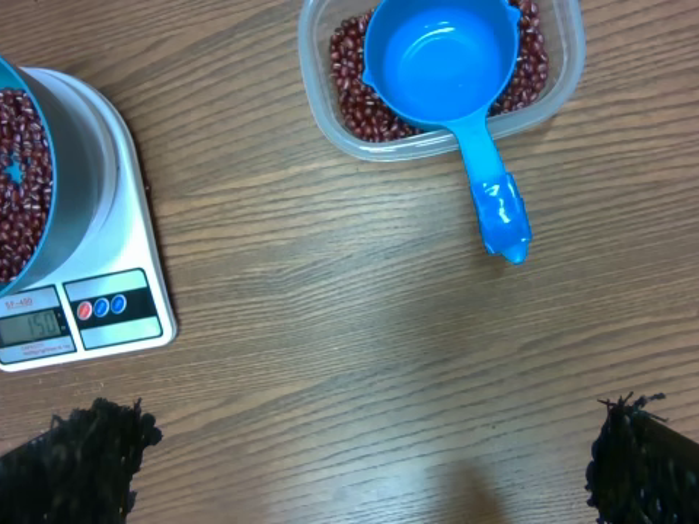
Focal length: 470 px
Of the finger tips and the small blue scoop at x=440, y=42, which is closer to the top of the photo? The small blue scoop at x=440, y=42
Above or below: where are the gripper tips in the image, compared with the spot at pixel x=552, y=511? Above
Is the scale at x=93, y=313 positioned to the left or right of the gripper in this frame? Left
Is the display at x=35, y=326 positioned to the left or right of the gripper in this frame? Left
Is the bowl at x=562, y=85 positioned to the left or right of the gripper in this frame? Right
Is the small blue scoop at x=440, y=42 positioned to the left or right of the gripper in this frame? Right
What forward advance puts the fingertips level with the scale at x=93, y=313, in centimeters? 23.5 cm
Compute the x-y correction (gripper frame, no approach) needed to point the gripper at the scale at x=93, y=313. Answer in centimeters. 21.4 cm left, then 11.4 cm down
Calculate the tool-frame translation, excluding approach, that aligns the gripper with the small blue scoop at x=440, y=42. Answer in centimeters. 4.2 cm right, then 7.3 cm up
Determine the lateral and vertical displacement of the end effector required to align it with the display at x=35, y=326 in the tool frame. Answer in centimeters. 26.3 cm left, then 12.7 cm down
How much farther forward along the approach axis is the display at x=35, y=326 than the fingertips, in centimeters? 23.4 cm
